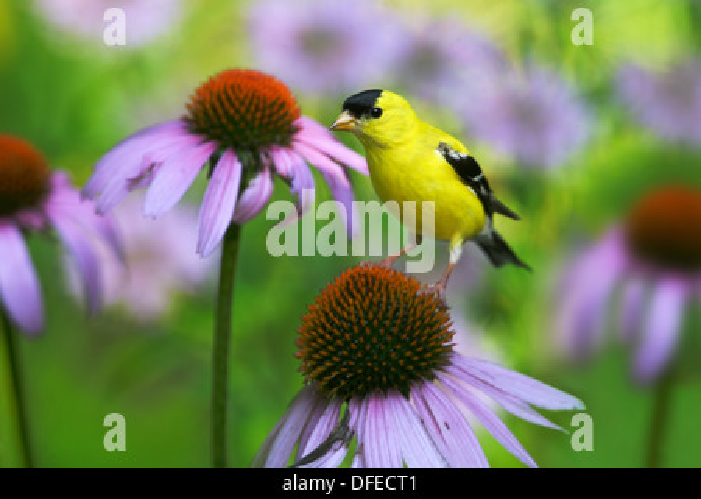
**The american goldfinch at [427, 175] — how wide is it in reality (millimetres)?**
58

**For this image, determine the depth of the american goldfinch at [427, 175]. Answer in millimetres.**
549

